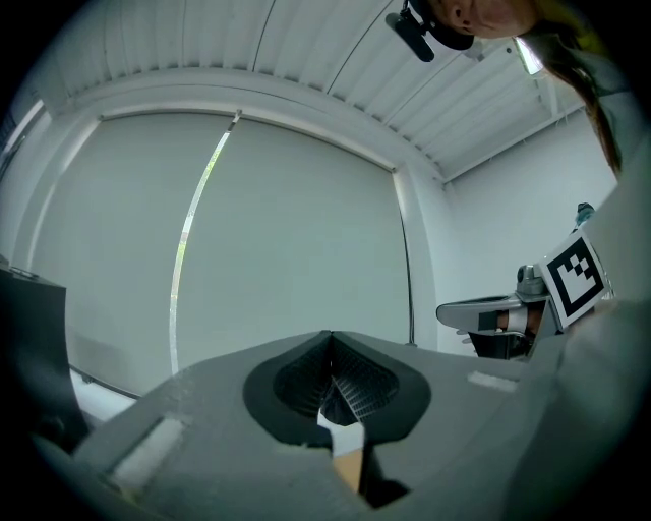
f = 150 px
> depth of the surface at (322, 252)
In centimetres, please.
100 cm
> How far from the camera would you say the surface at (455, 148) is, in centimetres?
146 cm
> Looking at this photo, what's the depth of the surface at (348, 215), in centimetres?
118 cm
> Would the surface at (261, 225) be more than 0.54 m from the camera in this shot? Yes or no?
yes
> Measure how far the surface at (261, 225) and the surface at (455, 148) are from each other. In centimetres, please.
254 cm
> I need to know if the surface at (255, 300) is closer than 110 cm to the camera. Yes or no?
yes
